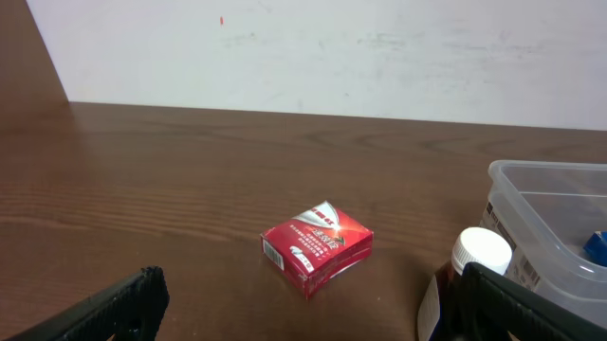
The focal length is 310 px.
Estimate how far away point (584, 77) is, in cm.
54.7
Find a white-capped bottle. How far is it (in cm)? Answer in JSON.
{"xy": [483, 248], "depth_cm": 18.3}
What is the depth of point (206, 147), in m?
0.507
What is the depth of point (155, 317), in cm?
8.9
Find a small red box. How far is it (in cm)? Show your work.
Position in the image: (318, 245)
Edge pixels: (280, 268), (351, 219)
Span in the image = √((351 - 280)² + (268 - 219)²) = 86 px
Real span ≈ 8.4 cm
Distance = focal length × real span / span in the image = 310 × 8.4 / 86 = 30.3 cm
